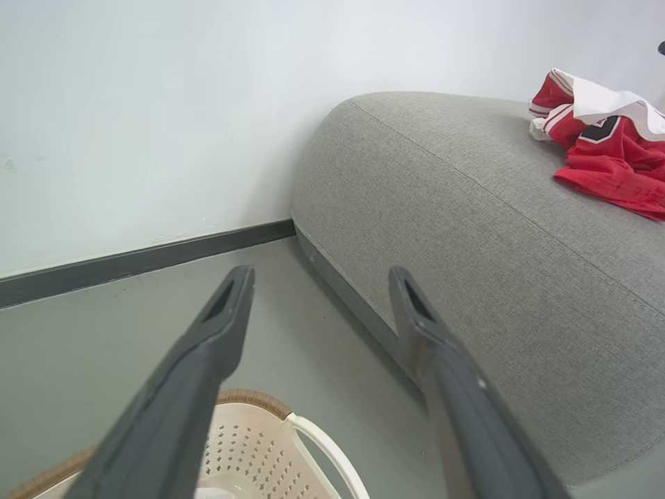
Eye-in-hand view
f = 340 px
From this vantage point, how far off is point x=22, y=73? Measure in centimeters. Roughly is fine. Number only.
30
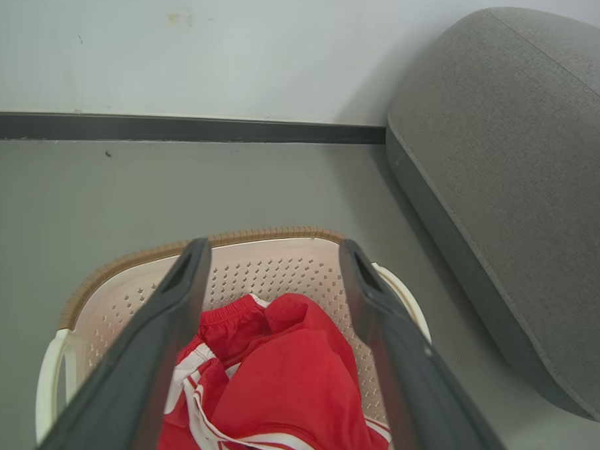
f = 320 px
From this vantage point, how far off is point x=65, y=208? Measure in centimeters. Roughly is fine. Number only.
42
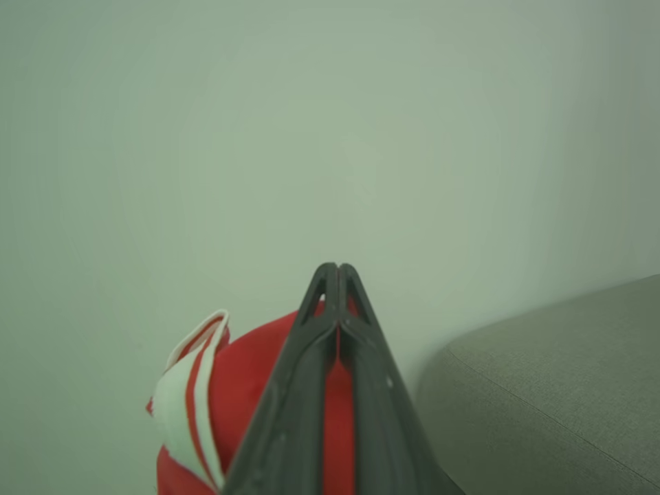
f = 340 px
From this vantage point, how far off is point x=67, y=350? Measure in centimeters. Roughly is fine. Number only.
44
